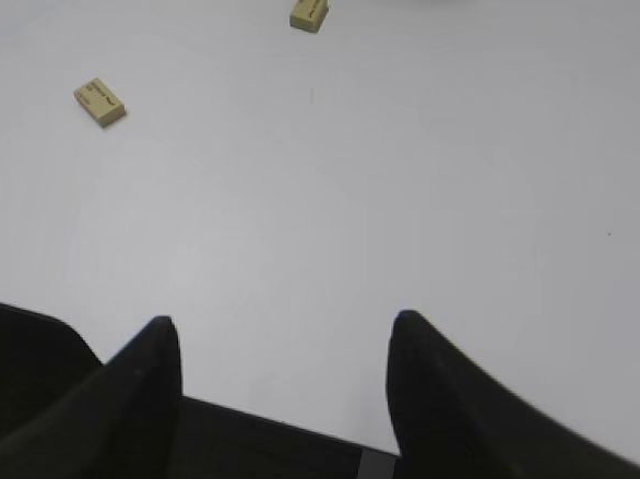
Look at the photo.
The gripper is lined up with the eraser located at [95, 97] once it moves 13 centimeters to the left and 1 centimeter up.
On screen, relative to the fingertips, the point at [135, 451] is lower.
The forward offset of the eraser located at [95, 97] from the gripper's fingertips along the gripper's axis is 29 centimeters.
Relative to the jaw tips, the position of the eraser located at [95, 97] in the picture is higher.
